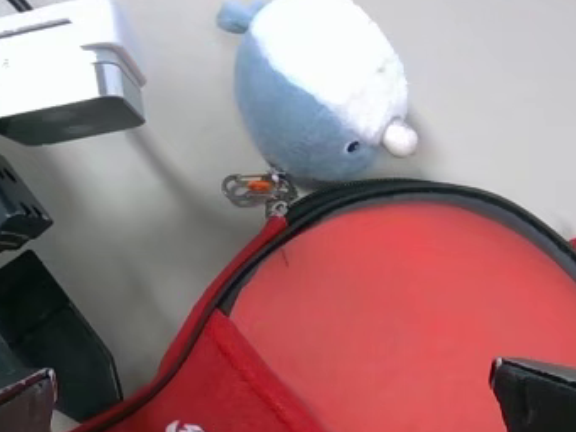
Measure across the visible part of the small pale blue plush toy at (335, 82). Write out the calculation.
Actual size ≈ 7.4 cm
Endpoints: (236, 105), (403, 68)
Apparent size = sqrt((403 - 236)^2 + (105 - 68)^2) = 171 px
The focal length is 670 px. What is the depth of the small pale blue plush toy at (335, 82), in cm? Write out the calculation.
Depth = focal length * actual size / apparent size = 670 * 7.4 / 171 = 29.0 cm
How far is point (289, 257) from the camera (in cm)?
28.9
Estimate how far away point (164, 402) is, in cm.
25.0
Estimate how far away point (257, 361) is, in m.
0.261
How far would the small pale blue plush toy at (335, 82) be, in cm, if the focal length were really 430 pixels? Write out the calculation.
Depth = focal length * actual size / apparent size = 430 * 7.4 / 171 = 18.6 cm
